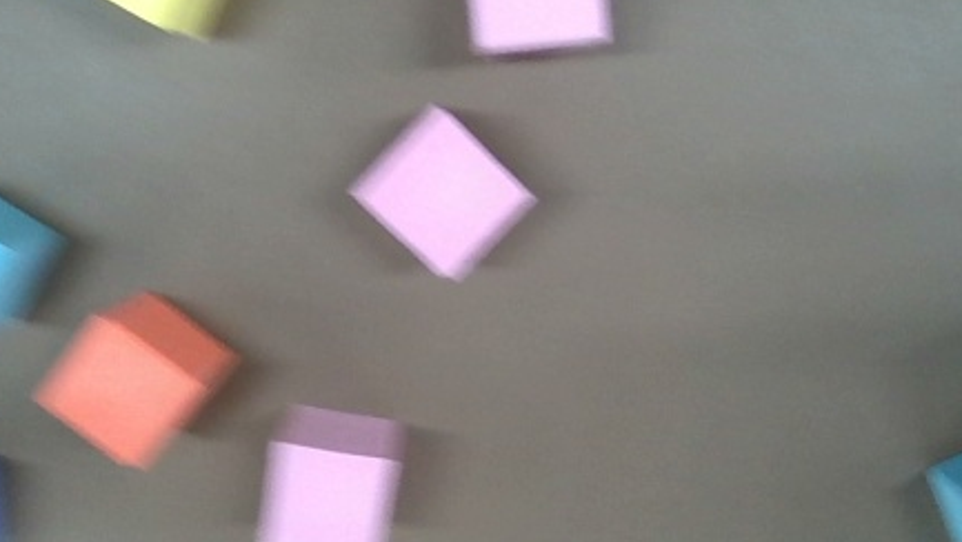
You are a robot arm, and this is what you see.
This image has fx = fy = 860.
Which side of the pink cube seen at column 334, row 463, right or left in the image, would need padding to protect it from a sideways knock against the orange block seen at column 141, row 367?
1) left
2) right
1) left

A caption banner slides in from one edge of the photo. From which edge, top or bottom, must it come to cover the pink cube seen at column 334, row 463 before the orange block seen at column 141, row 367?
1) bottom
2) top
1) bottom

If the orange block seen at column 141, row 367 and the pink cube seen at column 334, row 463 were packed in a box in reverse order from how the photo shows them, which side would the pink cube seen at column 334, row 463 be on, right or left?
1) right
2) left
2) left

